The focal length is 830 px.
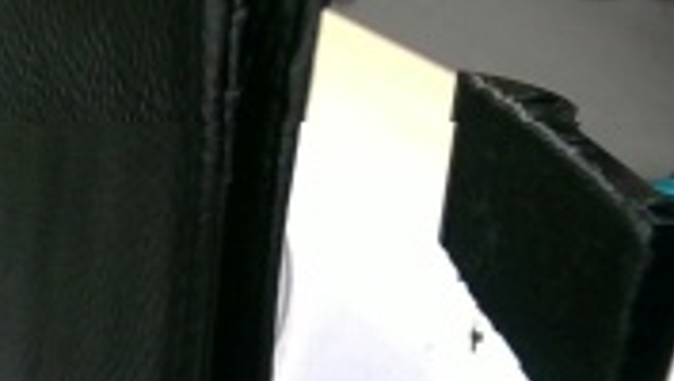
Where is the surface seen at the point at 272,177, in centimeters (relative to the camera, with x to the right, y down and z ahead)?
(-0.9, -0.2, 11.2)

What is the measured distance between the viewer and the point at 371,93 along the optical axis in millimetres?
374

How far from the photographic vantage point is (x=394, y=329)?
0.29 meters

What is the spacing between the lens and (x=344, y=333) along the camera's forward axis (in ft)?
0.95

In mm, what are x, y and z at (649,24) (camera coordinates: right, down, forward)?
(475, -261, 1434)

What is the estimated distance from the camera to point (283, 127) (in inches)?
4.34

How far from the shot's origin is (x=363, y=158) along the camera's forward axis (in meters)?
0.34

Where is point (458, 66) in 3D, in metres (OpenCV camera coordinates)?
(0.175, -0.187, 1.322)

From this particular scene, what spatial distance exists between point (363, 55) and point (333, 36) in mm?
18

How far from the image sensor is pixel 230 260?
0.378 feet

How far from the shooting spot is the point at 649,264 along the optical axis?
0.09 metres

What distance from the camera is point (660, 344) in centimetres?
8.9

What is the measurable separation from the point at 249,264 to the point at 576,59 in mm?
1322

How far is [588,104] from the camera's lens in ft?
4.33
